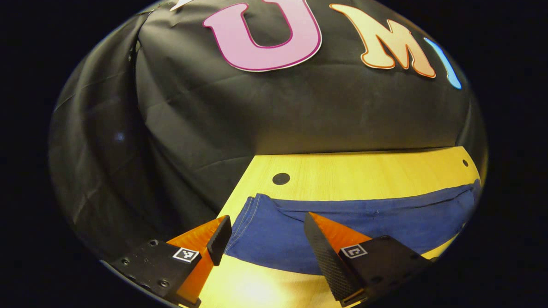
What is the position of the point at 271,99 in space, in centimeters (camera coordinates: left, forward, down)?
(0.6, 39.7, -17.9)

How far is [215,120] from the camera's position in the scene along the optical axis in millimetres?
471

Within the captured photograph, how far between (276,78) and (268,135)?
21.1 cm

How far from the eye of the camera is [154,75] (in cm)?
34.0

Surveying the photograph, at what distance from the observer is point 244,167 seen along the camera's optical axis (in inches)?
22.12

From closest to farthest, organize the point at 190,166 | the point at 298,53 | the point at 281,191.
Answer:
the point at 298,53 → the point at 281,191 → the point at 190,166

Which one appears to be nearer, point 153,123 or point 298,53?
point 298,53

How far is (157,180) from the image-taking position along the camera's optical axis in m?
0.492

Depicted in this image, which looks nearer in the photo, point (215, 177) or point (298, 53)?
point (298, 53)

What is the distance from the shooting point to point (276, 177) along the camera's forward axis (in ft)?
1.473

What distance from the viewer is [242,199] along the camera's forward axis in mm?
396

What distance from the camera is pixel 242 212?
13.70 inches

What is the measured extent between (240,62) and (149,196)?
0.679 meters

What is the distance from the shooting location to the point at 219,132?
1.627 feet

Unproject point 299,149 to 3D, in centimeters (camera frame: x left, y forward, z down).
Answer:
(-8.6, 49.9, -1.6)

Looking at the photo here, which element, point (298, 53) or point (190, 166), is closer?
point (298, 53)

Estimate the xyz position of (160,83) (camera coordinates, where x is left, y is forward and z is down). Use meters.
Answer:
(0.416, 0.368, -0.306)

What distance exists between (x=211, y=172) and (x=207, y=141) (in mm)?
153

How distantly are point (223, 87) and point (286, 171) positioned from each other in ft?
1.172

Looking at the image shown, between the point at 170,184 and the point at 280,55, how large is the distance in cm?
70.1

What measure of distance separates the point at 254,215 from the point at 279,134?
28.8 cm

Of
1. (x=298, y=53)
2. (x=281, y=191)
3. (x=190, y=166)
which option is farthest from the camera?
(x=190, y=166)

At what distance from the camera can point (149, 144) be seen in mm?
454
